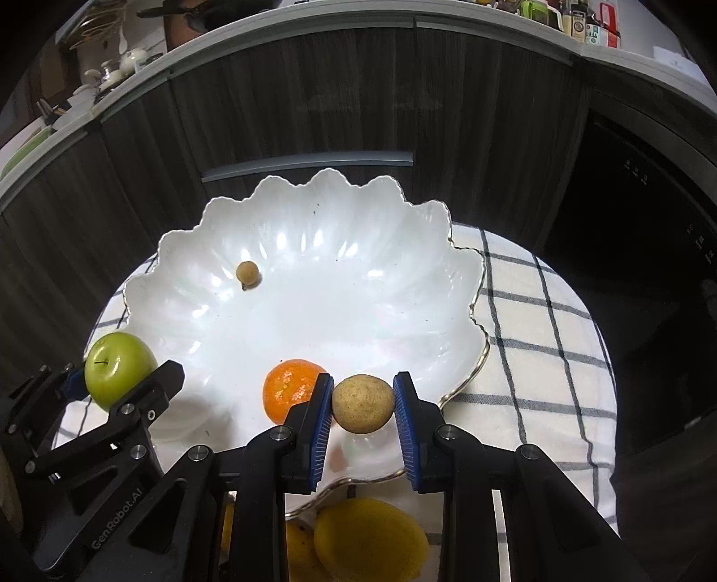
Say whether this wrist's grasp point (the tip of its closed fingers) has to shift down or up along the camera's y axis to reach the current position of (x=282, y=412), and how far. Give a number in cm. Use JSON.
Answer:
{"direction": "down", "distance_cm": 2.3}

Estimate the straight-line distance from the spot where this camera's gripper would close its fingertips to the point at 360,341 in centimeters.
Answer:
8.2

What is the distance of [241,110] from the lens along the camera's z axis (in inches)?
19.23

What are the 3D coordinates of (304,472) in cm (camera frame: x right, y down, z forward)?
(-1.6, 4.4, 6.3)

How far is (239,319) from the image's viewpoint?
0.229 meters

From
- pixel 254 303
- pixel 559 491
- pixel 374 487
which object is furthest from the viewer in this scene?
pixel 254 303

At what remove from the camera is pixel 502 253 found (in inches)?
10.58

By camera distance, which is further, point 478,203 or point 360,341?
point 478,203

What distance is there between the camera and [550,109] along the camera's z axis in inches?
15.36

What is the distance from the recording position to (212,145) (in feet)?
1.835

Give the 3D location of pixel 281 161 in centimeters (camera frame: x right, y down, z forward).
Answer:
(-20.5, -36.9, 60.6)

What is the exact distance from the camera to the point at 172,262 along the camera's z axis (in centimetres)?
22.1

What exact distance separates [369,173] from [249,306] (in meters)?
0.512

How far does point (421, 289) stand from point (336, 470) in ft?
0.467

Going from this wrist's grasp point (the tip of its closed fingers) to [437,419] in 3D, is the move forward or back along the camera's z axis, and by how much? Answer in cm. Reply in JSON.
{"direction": "back", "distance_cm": 4.5}

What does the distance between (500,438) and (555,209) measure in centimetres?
69.3

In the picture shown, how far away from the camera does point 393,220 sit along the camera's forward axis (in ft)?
0.766

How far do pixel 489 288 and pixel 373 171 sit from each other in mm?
492

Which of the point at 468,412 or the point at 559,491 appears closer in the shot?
the point at 559,491

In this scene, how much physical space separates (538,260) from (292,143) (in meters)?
0.588

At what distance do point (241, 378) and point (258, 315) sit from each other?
60mm

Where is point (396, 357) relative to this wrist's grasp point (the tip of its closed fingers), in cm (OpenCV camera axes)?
(2.3, -0.1, 6.3)

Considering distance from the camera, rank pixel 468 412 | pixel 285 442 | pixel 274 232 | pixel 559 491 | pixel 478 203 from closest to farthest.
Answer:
pixel 559 491
pixel 285 442
pixel 468 412
pixel 274 232
pixel 478 203

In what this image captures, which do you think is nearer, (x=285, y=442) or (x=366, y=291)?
(x=285, y=442)

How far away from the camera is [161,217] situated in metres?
0.748

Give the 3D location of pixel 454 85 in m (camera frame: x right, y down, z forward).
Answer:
(0.192, -0.463, 0.414)

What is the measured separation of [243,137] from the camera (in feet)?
1.801
